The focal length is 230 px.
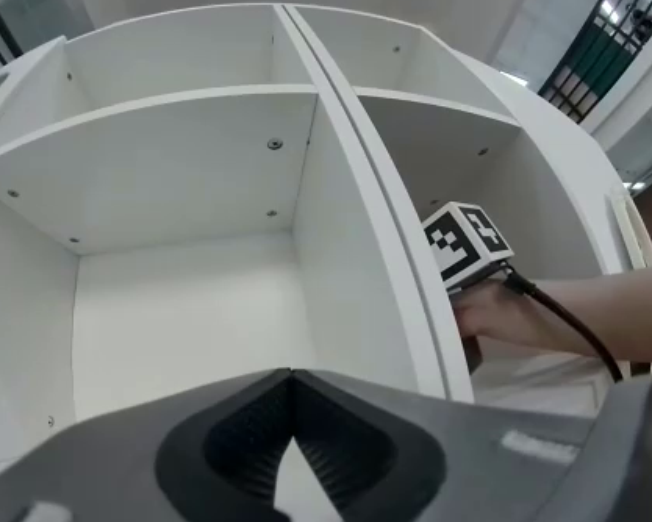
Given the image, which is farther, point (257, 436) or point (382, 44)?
point (382, 44)

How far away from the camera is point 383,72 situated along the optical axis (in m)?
0.424

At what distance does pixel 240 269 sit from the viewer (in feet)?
1.114

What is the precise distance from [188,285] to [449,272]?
0.332 m

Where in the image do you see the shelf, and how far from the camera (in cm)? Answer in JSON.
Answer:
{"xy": [179, 305], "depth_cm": 29.9}

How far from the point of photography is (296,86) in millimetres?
167

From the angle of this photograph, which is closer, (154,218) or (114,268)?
(154,218)

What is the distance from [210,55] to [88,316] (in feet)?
1.626

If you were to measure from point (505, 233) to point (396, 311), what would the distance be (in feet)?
1.022

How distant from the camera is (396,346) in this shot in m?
0.122

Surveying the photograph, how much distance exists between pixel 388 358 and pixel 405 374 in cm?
1.7

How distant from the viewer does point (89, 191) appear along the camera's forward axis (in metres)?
0.176

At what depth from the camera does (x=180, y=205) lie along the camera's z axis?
0.824ft

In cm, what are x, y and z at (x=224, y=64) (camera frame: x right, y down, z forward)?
(-17.6, -36.5, 32.9)

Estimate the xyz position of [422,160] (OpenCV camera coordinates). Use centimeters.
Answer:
(12.8, -12.8, 28.6)

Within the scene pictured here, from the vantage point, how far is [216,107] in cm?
15.4

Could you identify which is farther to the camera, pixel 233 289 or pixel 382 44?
pixel 382 44

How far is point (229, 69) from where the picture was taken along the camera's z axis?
0.340 metres
